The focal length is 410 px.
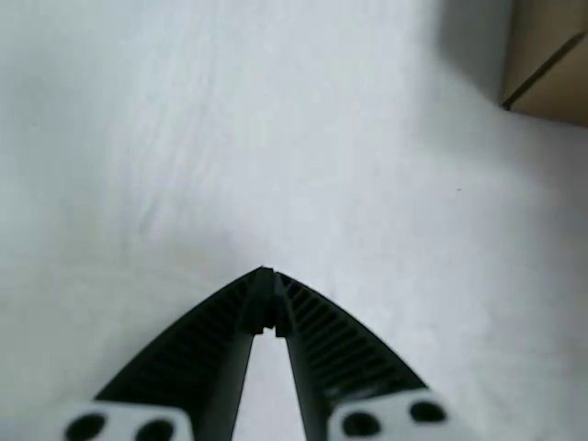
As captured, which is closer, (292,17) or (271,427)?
(271,427)

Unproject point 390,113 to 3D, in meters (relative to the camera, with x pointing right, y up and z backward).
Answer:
(0.039, 0.044, -0.170)

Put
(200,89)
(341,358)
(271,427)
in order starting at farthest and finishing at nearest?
(200,89) > (271,427) > (341,358)

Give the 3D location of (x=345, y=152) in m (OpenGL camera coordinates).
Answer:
(0.021, 0.027, -0.166)

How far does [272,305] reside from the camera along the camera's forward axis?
0.12m

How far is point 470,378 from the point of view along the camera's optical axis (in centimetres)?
14.7

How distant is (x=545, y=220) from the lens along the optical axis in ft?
0.53

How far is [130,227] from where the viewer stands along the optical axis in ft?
0.52

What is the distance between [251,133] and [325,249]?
5.5 cm

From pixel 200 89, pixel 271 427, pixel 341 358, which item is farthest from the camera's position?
pixel 200 89

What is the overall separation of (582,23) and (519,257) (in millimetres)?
80

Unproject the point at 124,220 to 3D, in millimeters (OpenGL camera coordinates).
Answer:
(-64, 0, -158)

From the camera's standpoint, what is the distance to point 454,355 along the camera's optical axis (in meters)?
0.15

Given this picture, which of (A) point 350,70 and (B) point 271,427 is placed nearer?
(B) point 271,427

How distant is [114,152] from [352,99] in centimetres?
9.8

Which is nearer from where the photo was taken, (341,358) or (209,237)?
(341,358)

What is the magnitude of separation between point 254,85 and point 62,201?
0.09 metres

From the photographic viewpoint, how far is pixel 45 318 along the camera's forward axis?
150 millimetres

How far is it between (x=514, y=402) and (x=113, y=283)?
0.490 ft

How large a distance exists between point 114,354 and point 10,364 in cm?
3.7

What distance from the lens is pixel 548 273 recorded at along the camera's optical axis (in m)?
0.15

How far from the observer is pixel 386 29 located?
17.9 cm

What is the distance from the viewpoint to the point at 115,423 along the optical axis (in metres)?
0.07
